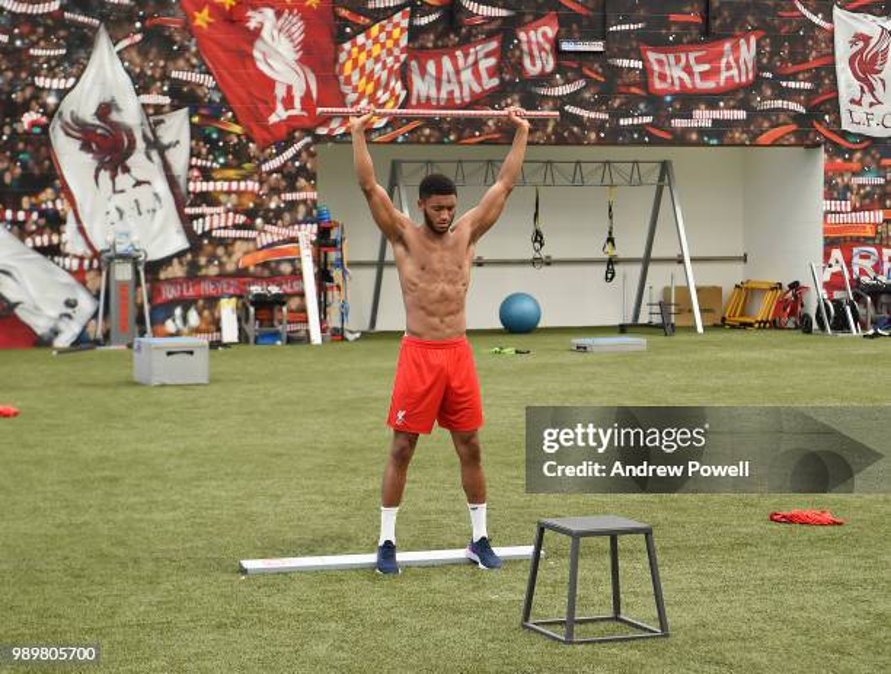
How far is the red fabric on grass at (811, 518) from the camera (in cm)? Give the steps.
Opposite edges: (768, 519), (842, 519)
Physical size ≈ 36.2 cm
Apparent size = 842 − 768 = 74 px
Focal length ≈ 1480 px
Depth = focal length × physical size ÷ apparent size = 1480 × 36.2 ÷ 74 = 724.0 cm
